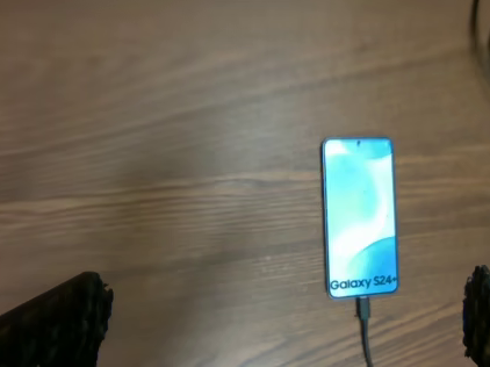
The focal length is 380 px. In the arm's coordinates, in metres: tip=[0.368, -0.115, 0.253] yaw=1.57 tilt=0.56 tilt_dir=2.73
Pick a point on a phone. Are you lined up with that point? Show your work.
Phone: at (357, 157)
Spot straight below the gripper: (220, 208)
Gap right in the picture ≈ 0.134 m
Gap up in the picture ≈ 0.050 m
Picture right, in the arm's axes = (cos(yaw), sin(yaw)) = (cos(1.57), sin(1.57)) = (0.001, 1.000)
Picture up, in the arm's axes = (-sin(yaw), cos(yaw)) = (-1.000, 0.001)
Move = gap right * picture right + gap up * picture up = 0.134 * (0.001, 1.000) + 0.050 * (-1.000, 0.001) = (-0.050, 0.134) m
Goal = tip + move = (0.368, -0.115) + (-0.050, 0.134) = (0.318, 0.019) m
Length of the move = sqrt((-0.050)^2 + 0.134^2) = 0.143 m
Lined up (within 0.02 m)? 0.143 >= 0.02, so no
